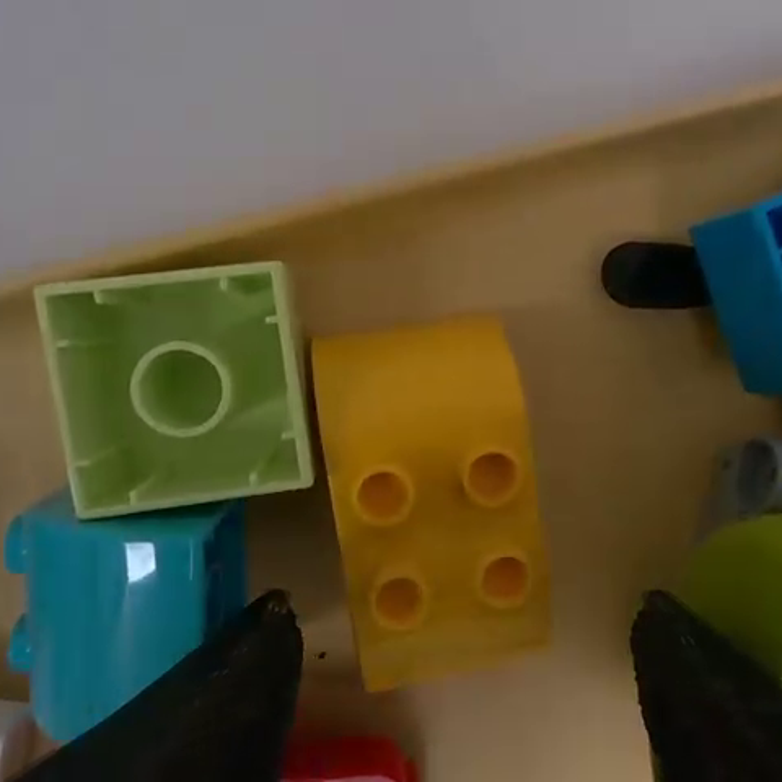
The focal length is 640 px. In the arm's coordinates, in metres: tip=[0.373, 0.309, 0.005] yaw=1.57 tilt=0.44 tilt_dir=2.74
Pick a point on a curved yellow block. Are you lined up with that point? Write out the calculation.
Curved yellow block: pixel (443, 525)
Going straight down, the gripper lands at: (457, 614)
Error right in the picture ≈ -0.002 m
Error up in the picture ≈ 0.014 m
Picture right, in the arm's axes = (cos(yaw), sin(yaw)) = (cos(1.57), sin(1.57)) = (0.001, 1.000)
Picture up, in the arm's axes = (-sin(yaw), cos(yaw)) = (-1.000, 0.001)
Move = error right × picture right + error up × picture up = -0.002 × (0.001, 1.000) + 0.014 × (-1.000, 0.001) = (-0.014, -0.002) m
New position = tip + move = (0.373, 0.309) + (-0.014, -0.002) = (0.359, 0.307) m
Distance to move = √((-0.014)² + (-0.002)²) = 0.014 m
Lined up (within 0.02 m)? 0.014 < 0.02, so yes
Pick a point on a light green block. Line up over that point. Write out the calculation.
Light green block: pixel (178, 393)
Going straight down, the gripper lands at: (457, 614)
Error right in the picture ≈ -0.041 m
Error up in the picture ≈ 0.035 m
Picture right, in the arm's axes = (cos(yaw), sin(yaw)) = (cos(1.57), sin(1.57)) = (0.001, 1.000)
Picture up, in the arm's axes = (-sin(yaw), cos(yaw)) = (-1.000, 0.001)
Move = error right × picture right + error up × picture up = -0.041 × (0.001, 1.000) + 0.035 × (-1.000, 0.001) = (-0.035, -0.041) m
New position = tip + move = (0.373, 0.309) + (-0.035, -0.041) = (0.338, 0.268) m
Distance to move = √((-0.035)² + (-0.041)²) = 0.054 m
Lined up before the move (within 0.02 m)? 0.054 ≥ 0.02, so no
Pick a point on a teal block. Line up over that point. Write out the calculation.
Teal block: pixel (129, 605)
Going straight down, the gripper lands at: (457, 614)
Error right in the picture ≈ -0.046 m
Error up in the picture ≈ 0.007 m
Picture right, in the arm's axes = (cos(yaw), sin(yaw)) = (cos(1.57), sin(1.57)) = (0.001, 1.000)
Picture up, in the arm's axes = (-sin(yaw), cos(yaw)) = (-1.000, 0.001)
Move = error right × picture right + error up × picture up = -0.046 × (0.001, 1.000) + 0.007 × (-1.000, 0.001) = (-0.007, -0.046) m
New position = tip + move = (0.373, 0.309) + (-0.007, -0.046) = (0.366, 0.263) m
Distance to move = √((-0.007)² + (-0.046)²) = 0.047 m
Lined up before the move (within 0.02 m)? 0.047 ≥ 0.02, so no
